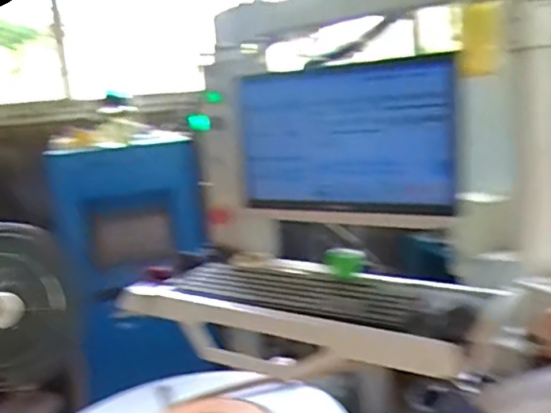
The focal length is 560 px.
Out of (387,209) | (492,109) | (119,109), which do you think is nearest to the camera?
(387,209)

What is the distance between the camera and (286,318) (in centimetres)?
88.9

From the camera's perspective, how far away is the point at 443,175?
103.6 cm

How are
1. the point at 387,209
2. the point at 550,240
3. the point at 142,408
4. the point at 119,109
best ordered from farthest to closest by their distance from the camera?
the point at 119,109, the point at 142,408, the point at 387,209, the point at 550,240

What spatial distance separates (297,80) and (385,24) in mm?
1046

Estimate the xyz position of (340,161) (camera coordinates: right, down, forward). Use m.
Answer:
(0.126, -0.087, 1.092)

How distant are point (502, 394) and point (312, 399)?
71.5 cm

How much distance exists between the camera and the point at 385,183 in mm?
1064

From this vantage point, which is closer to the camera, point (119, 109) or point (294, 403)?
point (294, 403)

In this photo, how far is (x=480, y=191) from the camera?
4.161ft

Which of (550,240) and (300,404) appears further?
(300,404)

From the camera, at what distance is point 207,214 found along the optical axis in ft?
4.177

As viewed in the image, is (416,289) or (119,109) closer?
(416,289)

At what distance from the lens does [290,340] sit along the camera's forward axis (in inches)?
35.59

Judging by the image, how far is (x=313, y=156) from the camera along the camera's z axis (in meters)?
1.109

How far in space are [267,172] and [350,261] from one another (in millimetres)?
263

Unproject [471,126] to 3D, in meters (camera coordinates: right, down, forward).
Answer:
(0.421, -0.171, 1.212)

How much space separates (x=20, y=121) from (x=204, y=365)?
3.608ft

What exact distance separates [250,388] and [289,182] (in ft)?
1.721

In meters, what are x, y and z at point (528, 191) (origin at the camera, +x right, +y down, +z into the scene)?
(0.413, -0.025, 0.921)

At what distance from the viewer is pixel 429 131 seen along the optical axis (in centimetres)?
101.0

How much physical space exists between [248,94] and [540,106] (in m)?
0.536

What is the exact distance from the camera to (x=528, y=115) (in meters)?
0.866
